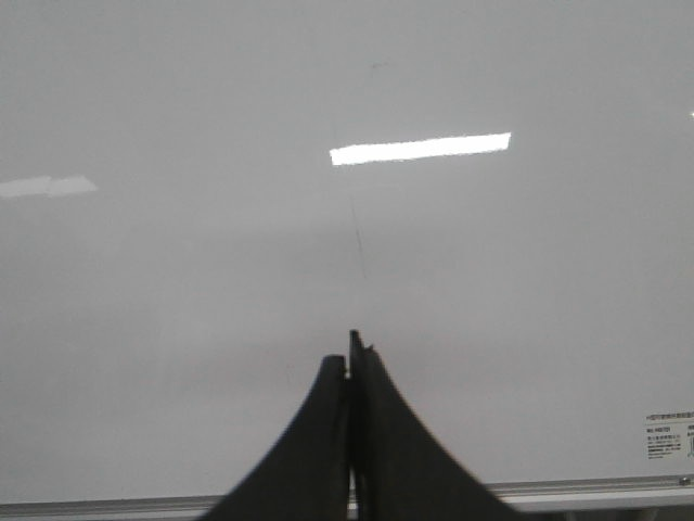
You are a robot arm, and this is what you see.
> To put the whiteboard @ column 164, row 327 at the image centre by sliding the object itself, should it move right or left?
right
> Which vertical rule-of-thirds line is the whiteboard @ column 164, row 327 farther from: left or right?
right
